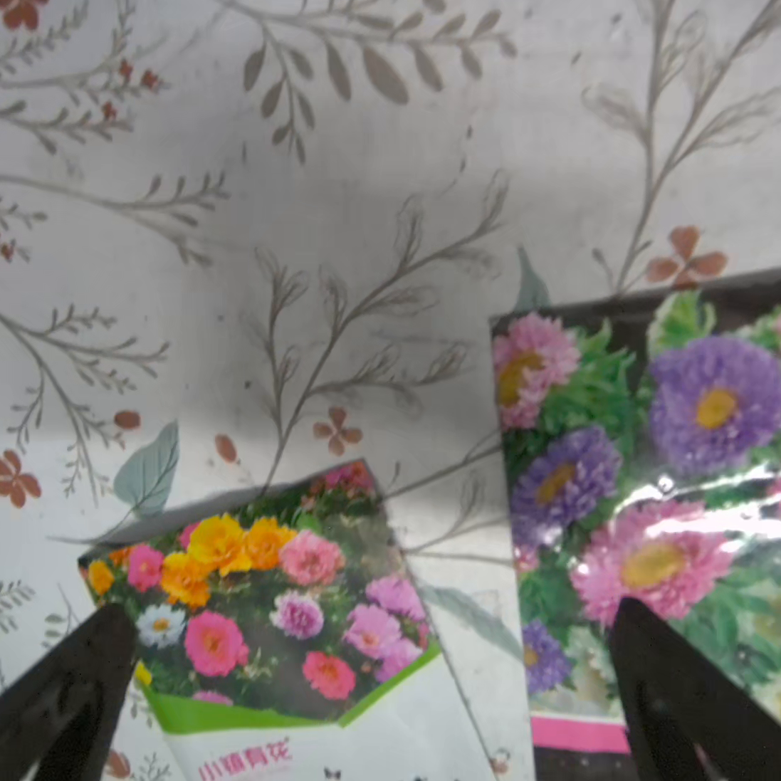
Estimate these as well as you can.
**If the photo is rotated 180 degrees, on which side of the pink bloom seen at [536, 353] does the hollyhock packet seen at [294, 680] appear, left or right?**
right

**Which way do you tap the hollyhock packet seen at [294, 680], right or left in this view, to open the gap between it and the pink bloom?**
left

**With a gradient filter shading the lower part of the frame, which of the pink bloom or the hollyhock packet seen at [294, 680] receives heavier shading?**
the hollyhock packet

